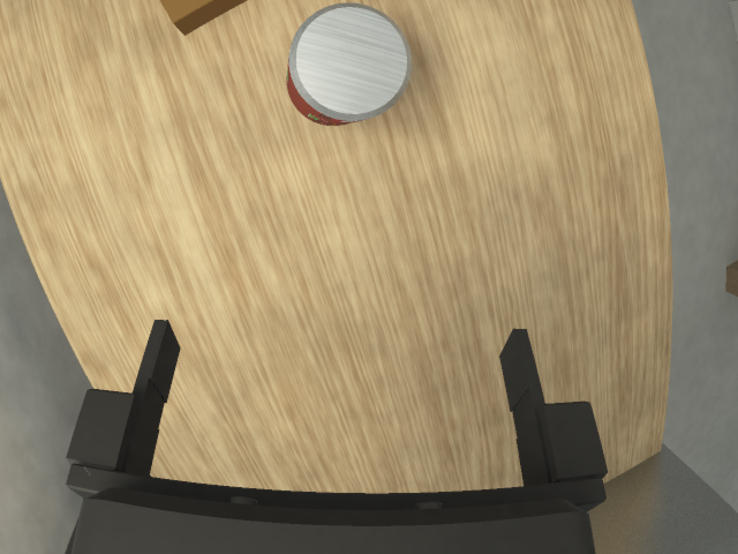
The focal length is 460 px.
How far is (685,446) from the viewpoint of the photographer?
168.9cm

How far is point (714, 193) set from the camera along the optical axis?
1.321m

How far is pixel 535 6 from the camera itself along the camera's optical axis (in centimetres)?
36.3

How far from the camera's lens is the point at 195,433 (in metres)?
0.423

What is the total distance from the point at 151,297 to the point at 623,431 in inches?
23.18

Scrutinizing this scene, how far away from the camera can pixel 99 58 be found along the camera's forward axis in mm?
309

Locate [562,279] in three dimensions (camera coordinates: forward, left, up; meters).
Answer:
(0.448, -0.198, -0.003)

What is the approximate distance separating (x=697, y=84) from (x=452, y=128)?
1403mm

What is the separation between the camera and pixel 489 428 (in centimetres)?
48.6

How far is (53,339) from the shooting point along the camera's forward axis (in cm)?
48.4

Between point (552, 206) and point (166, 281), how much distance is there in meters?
0.363

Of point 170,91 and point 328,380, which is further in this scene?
point 328,380

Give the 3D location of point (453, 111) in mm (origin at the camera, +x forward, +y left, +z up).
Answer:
(379, -74, 142)

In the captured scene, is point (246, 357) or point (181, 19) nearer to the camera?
point (181, 19)

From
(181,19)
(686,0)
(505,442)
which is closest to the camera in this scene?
(181,19)

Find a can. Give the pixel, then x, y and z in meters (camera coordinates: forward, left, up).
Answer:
[347, 65], at (0.251, 0.011, 0.123)

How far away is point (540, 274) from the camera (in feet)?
1.446

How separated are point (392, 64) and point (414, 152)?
0.132m
